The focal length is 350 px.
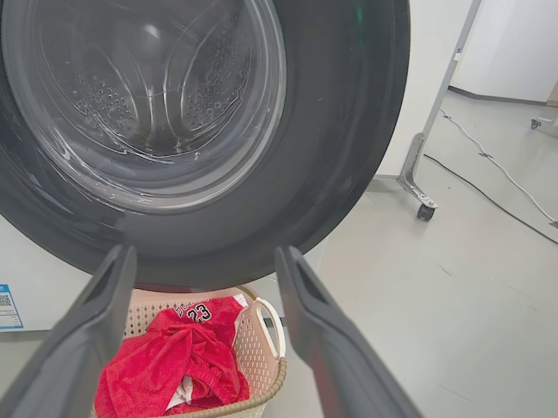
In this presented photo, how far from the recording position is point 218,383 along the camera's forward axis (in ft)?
1.569

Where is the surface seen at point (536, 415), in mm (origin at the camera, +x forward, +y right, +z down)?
(639, 434, 352)

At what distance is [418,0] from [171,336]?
1012 millimetres

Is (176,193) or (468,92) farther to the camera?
(468,92)

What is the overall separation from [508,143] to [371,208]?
144.6 cm

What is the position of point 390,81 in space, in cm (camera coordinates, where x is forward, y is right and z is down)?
(28.7, 8.3, -9.7)

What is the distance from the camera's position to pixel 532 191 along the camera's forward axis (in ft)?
5.209

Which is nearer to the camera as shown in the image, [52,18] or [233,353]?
[52,18]

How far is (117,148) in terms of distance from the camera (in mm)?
452

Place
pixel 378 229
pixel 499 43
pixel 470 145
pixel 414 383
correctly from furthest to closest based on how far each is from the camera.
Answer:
pixel 499 43
pixel 470 145
pixel 378 229
pixel 414 383

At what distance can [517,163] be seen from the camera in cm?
187.8

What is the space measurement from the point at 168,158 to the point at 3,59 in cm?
22.5

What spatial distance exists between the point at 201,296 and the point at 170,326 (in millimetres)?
69

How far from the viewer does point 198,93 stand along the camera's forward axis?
17.87 inches

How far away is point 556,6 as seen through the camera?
9.985 ft

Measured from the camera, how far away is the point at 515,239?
3.952 feet

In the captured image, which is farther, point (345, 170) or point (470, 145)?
point (470, 145)

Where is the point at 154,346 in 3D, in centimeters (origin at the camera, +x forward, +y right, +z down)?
(46.8, -17.5, 19.9)

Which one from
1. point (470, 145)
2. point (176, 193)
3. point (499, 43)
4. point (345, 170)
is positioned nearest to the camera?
point (345, 170)

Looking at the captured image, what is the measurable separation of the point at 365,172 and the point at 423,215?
3.156ft

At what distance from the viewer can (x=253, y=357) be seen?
1.716ft

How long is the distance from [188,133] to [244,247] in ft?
0.643

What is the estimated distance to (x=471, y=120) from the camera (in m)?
2.565
